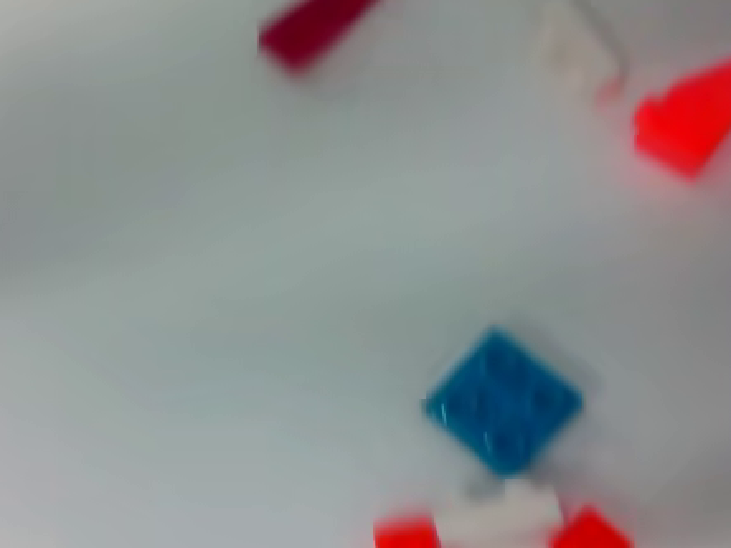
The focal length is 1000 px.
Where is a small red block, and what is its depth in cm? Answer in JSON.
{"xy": [591, 547], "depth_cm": 26.1}
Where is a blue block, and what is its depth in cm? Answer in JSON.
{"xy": [504, 401], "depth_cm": 27.0}
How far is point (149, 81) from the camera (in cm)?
32.5
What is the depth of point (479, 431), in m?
0.27
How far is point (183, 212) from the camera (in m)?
0.31
